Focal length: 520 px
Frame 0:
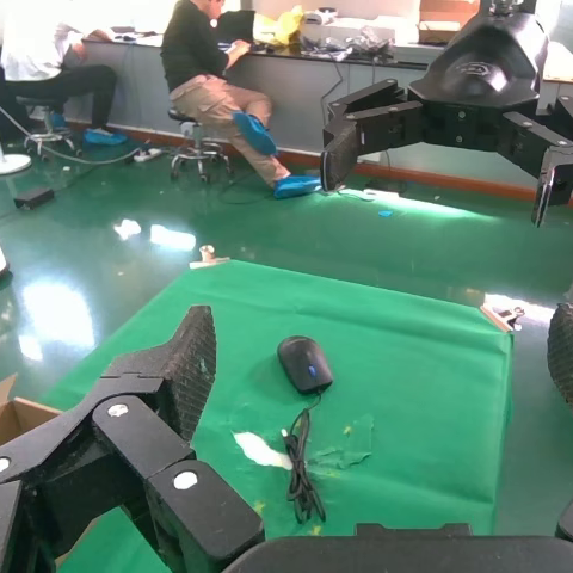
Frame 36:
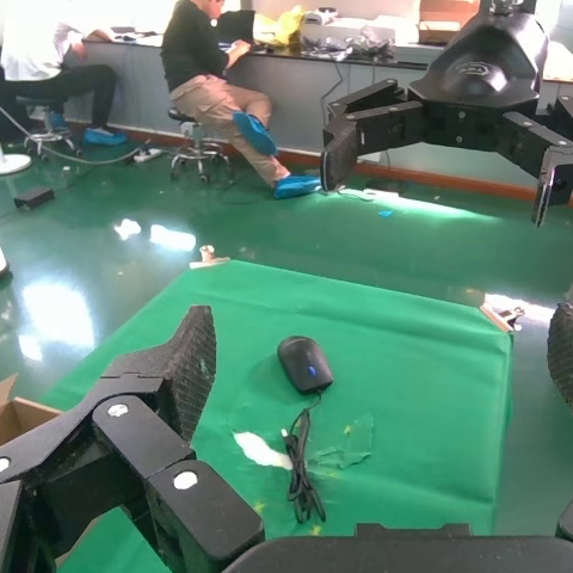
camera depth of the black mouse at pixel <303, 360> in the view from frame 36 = 69.2 cm
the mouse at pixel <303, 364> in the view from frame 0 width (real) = 5.6 cm
